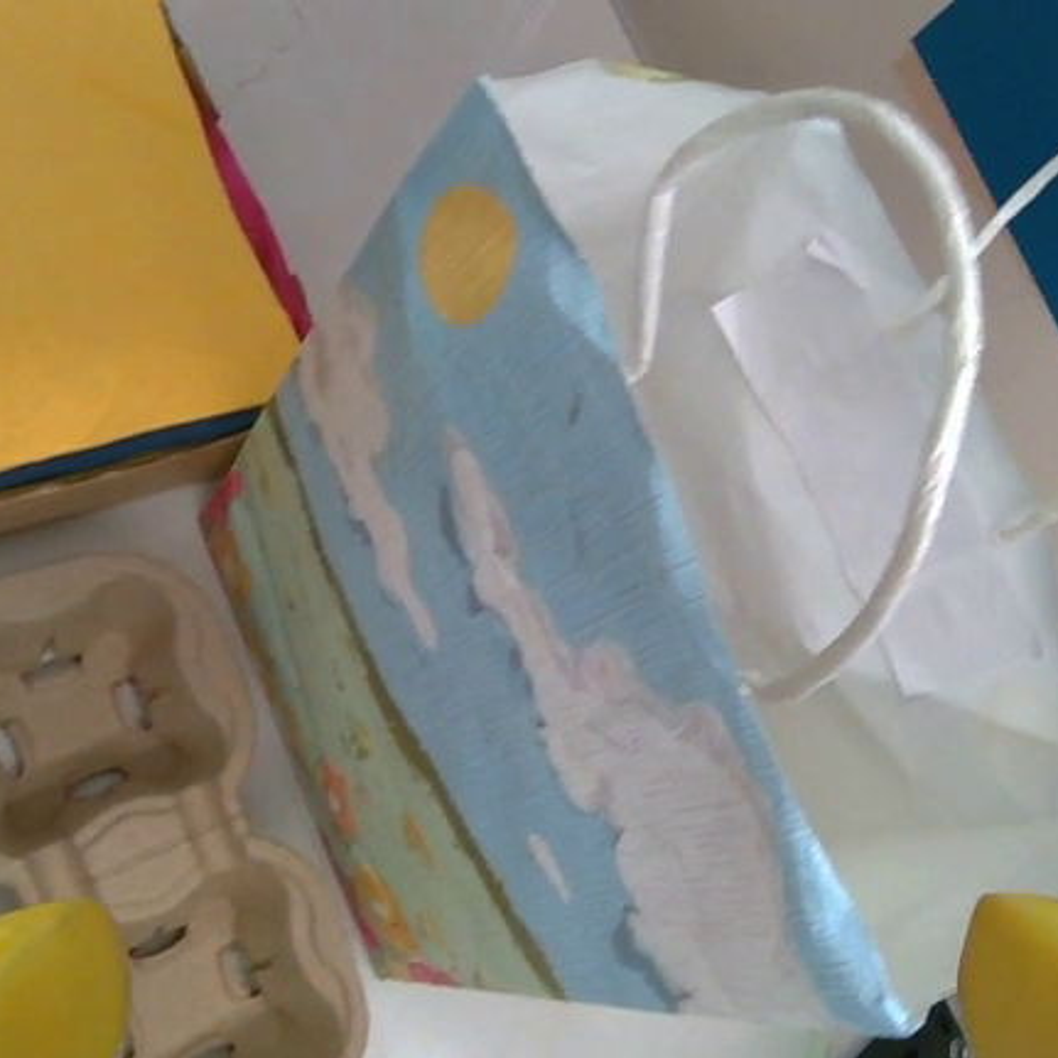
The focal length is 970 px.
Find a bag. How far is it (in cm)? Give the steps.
Pixel: (538, 575)
Edges: (544, 76), (753, 1018)
Size in the image = sqrt((753 - 544)^2 + (1018 - 76)^2) = 965 px
Physical size: about 21.4 cm
Distance from the camera = focal length * physical size / size in the image = 970 * 21.4 / 965 = 21.5 cm
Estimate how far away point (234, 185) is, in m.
0.416
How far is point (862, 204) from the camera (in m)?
0.260
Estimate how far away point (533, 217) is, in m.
0.199
